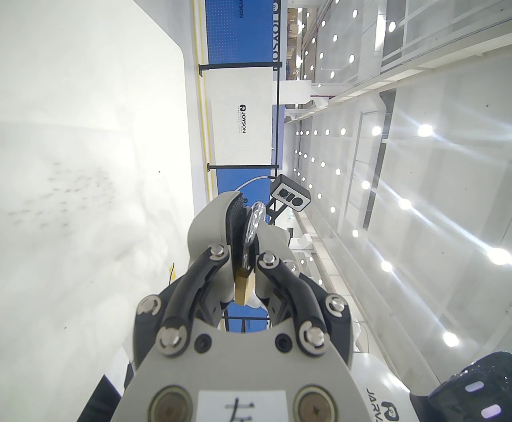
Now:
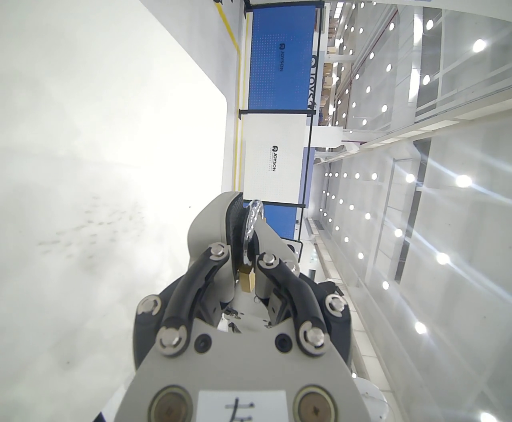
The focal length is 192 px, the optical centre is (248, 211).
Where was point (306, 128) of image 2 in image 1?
[273, 83]
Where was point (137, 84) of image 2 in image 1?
[79, 36]
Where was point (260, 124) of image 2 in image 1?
[224, 81]
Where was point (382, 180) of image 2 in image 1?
[350, 135]
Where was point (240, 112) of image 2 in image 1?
[200, 67]
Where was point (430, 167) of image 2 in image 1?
[395, 118]
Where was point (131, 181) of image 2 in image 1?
[90, 145]
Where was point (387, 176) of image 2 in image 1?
[354, 130]
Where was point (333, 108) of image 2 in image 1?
[301, 60]
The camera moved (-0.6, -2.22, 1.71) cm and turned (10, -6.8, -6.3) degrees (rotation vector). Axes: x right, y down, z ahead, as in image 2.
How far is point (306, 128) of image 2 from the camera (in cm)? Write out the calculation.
Same point in image 1: (273, 83)
Lens distortion: small
Without the rotation = (273, 83) rotated by (-10, 6.8, 6.3) degrees = (305, 129)
Parallax in x = 305 − 306 = -1 px, too small to triangulate
Depth ≈ 298.2 cm
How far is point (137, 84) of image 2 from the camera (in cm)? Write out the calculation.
Same point in image 1: (79, 36)
Lens distortion: too large to triangulate
Depth ≈ 25.8 cm
